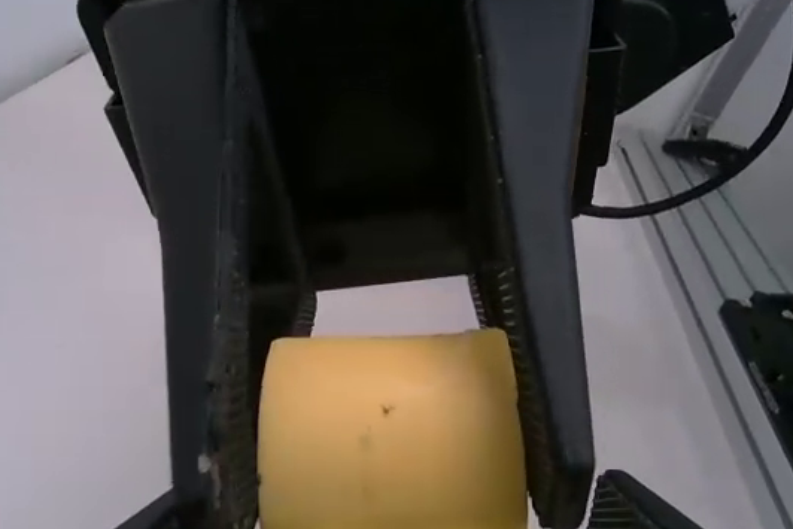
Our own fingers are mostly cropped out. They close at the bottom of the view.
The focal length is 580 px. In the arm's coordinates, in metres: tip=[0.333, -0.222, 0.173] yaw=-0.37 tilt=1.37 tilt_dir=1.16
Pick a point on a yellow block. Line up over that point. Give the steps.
Yellow block: pixel (394, 449)
Spot straight below the gripper: (404, 507)
Offset right in the image: about -0.007 m
Offset up in the image: about -0.009 m (as if seen from straight overhead; perspective puts the point's pixel above the landing spot)
Image right, in the arm's axes = (cos(yaw), sin(yaw)) = (cos(-0.37), sin(-0.37)) = (0.932, -0.362)
Image up, in the arm's axes = (-sin(yaw), cos(yaw)) = (0.362, 0.932)
Move = offset right * image right + offset up * image up = -0.007 * (0.932, -0.362) + (-0.009) * (0.362, 0.932) = (-0.010, -0.006) m
Target = tip + move = (0.333, -0.222) + (-0.010, -0.006) = (0.323, -0.228) m
Distance to move = sqrt((-0.010)^2 + (-0.006)^2) = 0.012 m
Already lined up (within 0.02 m)? 0.012 < 0.02, so yes
